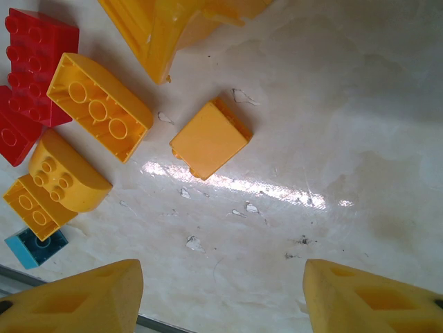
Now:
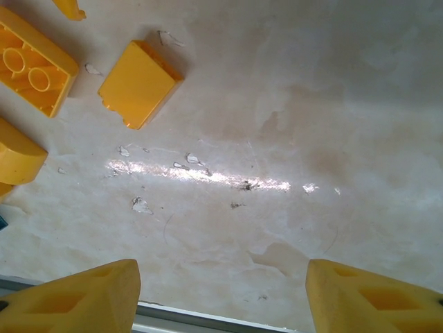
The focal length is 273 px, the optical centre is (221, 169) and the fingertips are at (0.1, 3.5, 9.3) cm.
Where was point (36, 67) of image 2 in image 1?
[117, 118]
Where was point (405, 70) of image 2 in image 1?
out of view
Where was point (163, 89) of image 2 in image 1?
[234, 148]
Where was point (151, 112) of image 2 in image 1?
[219, 166]
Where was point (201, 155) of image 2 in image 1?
[260, 206]
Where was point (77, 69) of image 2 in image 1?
[152, 118]
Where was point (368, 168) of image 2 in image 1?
[438, 239]
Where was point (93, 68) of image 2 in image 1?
[164, 116]
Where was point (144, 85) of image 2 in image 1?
[215, 141]
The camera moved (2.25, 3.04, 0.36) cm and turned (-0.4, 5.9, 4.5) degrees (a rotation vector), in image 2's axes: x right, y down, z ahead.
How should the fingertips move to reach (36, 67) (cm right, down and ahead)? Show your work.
In image 1: (117, 118)
Lens distortion: small
Without the rotation = (117, 118) rotated by (0.4, -5.9, -4.5) degrees = (79, 123)
Shift in y = 123 − 67 = 56 px
Pixels from centre = 123 − 169 = -46 px
Depth = (focal length × move down − pixels from centre × move ahead) / shift = (273 × 3.04 − (-46) × 0.36) / 56 = (829.92 − (-16.56)) / 56 = 846.48 / 56 = 15.1 cm
Right of the camera ≈ -10.4 cm
Down from the camera ≈ -5.7 cm
Offset = (right, down, depth) − fingertips = (-10.4, -5.7, 15.1) − (0.1, 3.5, 9.3) = (-10.5, -9.2, 5.8) cm
If I closed now, would that point be between the fingertips? no
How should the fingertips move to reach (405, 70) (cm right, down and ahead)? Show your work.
In image 1: out of view, so can't triangulate
Estimated depth ≈ 14.0 cm
Right of the camera ≈ 9.6 cm
Down from the camera ≈ -5.1 cm
Offset = (right, down, depth) − fingertips = (9.6, -5.1, 14.0) − (0.1, 3.5, 9.3) = (9.5, -8.6, 4.7) cm
If I closed now, would that point be between the fingertips? no
